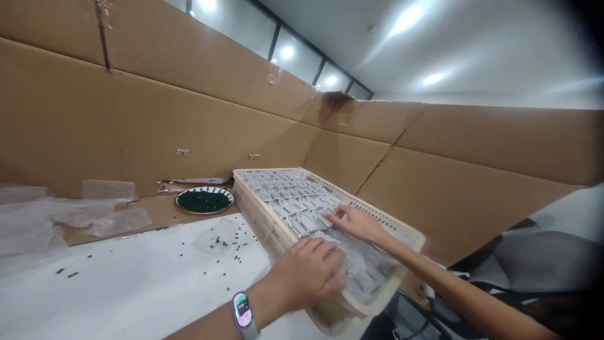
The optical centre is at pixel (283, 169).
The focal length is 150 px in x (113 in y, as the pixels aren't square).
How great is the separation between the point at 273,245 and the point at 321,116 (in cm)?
72.5

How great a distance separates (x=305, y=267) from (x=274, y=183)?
1.236 ft

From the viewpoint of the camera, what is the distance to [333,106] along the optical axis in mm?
707

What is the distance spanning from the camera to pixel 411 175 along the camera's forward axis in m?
0.543

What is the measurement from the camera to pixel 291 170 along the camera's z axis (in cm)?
81.9

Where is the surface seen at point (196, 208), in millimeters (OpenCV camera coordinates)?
(-282, 167, 487)

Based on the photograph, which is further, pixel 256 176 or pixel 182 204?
pixel 256 176

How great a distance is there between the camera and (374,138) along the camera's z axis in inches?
23.53

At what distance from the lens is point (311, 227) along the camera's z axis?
1.267 ft

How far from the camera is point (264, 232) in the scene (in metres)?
0.460

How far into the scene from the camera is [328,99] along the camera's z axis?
2.226 ft

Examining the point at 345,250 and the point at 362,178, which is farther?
the point at 362,178

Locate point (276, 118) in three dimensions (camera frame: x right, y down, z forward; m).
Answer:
(-0.028, -0.279, 0.603)

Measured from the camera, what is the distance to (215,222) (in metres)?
0.464

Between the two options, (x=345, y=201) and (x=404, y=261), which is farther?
(x=345, y=201)

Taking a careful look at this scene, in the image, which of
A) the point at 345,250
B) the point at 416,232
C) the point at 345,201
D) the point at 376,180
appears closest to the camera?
the point at 345,250

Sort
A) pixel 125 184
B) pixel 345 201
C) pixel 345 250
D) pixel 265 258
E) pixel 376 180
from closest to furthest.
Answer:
pixel 345 250, pixel 265 258, pixel 125 184, pixel 376 180, pixel 345 201

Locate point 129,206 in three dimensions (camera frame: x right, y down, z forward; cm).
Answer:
(-46.5, 14.5, 45.4)

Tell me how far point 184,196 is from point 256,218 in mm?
279

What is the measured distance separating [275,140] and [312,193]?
1.136ft

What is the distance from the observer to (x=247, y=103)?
19.10 inches

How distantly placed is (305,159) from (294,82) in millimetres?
468

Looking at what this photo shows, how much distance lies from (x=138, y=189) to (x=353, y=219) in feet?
2.129
